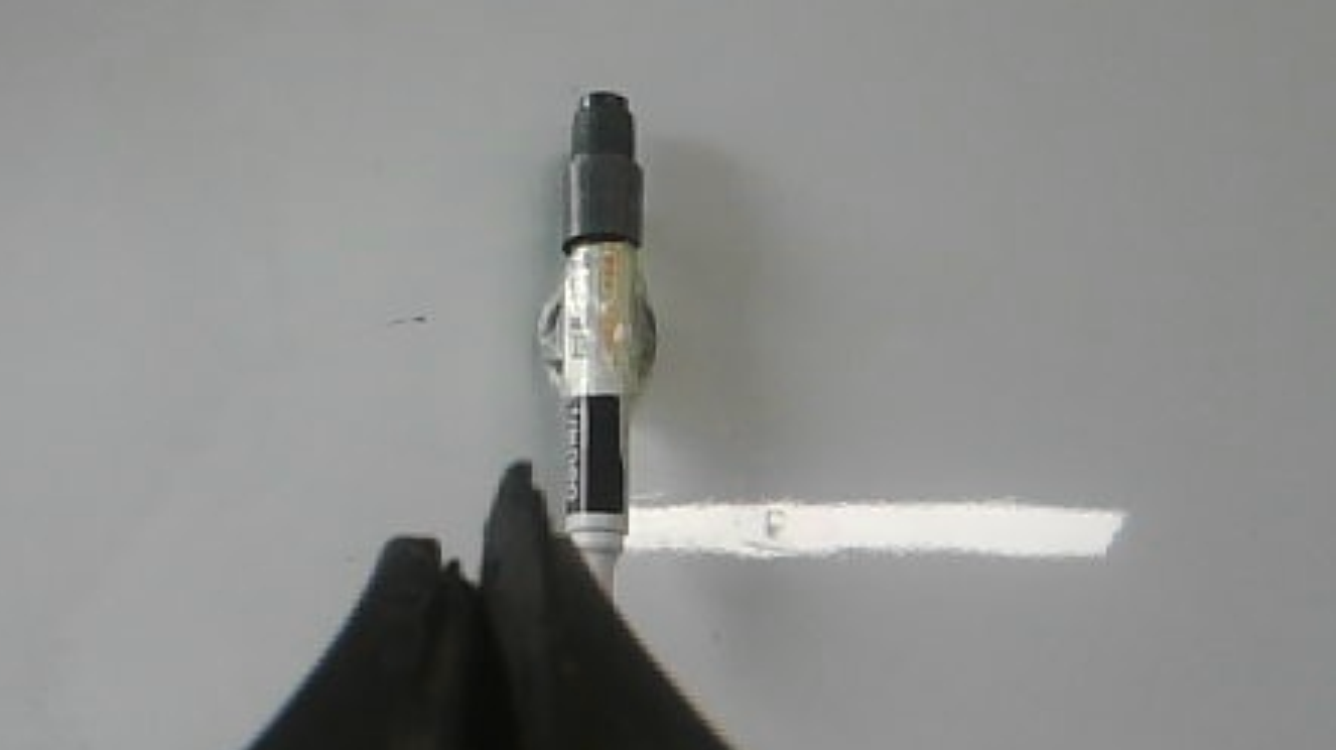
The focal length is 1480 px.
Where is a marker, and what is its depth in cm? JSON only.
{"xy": [603, 328], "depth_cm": 36.0}
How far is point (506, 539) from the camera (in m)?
0.124
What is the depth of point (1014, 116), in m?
0.397
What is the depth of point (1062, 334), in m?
0.383
